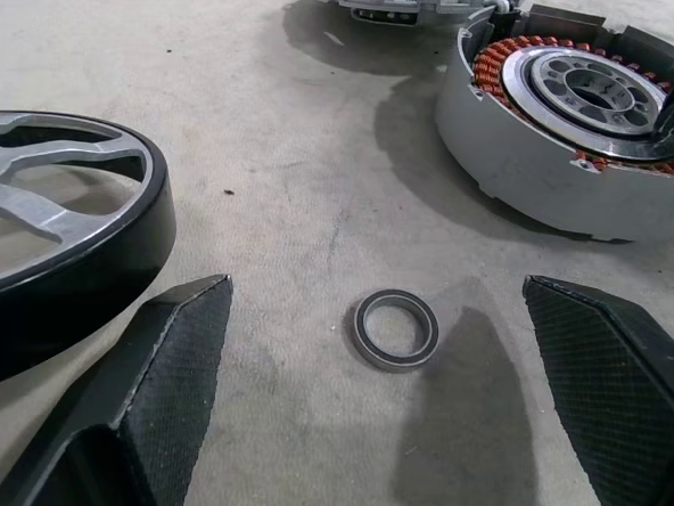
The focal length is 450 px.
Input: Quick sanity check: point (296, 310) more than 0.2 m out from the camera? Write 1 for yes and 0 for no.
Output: 0
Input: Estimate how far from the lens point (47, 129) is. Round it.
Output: Approximately 0.10 m
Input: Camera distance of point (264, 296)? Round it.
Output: Approximately 0.10 m
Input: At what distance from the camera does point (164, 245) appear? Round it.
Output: Approximately 0.09 m
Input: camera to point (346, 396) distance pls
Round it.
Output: Approximately 0.09 m
